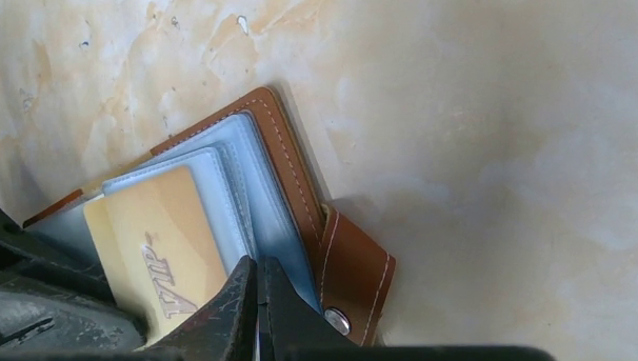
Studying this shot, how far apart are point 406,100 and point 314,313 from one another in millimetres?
63

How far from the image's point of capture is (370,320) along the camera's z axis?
0.456 ft

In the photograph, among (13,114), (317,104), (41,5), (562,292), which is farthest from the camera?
(13,114)

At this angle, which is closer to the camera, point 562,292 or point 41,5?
point 562,292

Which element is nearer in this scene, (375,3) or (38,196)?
(375,3)

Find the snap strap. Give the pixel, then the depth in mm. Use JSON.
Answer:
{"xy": [358, 272], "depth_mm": 138}

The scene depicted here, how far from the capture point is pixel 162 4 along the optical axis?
16.0 cm

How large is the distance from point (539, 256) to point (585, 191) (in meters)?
0.019

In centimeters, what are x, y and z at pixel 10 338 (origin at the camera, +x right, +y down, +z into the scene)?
(-11.7, 6.0, 15.8)

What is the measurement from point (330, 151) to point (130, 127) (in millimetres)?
91

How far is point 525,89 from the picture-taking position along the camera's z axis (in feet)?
0.370

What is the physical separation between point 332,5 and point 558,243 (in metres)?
0.086

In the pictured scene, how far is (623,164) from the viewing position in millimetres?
106

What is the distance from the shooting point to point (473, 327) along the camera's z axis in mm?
129

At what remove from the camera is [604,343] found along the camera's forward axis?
114mm

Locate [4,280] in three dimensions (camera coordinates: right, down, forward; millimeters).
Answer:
(-116, 37, 155)

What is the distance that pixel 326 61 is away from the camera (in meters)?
0.135

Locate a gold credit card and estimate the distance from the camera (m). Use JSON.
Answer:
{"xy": [147, 235], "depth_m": 0.162}

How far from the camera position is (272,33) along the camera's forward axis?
5.57 inches
